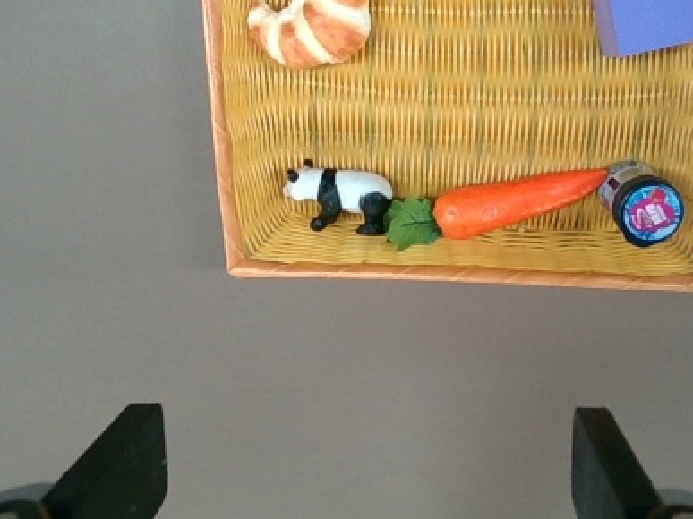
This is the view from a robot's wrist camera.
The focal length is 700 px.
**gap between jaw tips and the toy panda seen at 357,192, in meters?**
0.405 m

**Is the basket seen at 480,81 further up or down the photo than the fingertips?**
up

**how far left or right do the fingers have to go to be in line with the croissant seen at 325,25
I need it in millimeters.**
56 mm to the left

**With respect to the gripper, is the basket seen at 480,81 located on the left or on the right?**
right

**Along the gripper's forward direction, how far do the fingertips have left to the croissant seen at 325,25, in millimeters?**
372 mm

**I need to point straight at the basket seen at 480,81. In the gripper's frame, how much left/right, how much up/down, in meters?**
0.066 m to the right and 0.113 m up

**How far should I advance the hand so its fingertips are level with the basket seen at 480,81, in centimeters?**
41.8 cm

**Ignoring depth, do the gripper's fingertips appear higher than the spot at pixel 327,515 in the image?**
yes

